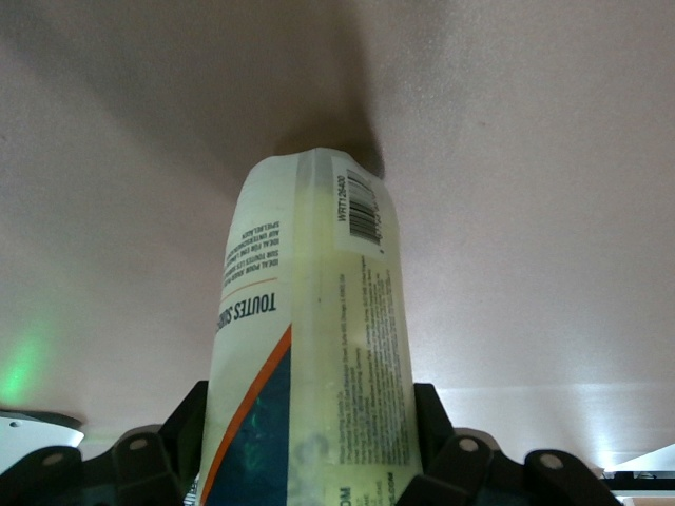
Input: wrist cam: the can at x=311, y=348 above or below the jaws' center line, how far
Output: Target offset 4.2 cm up.
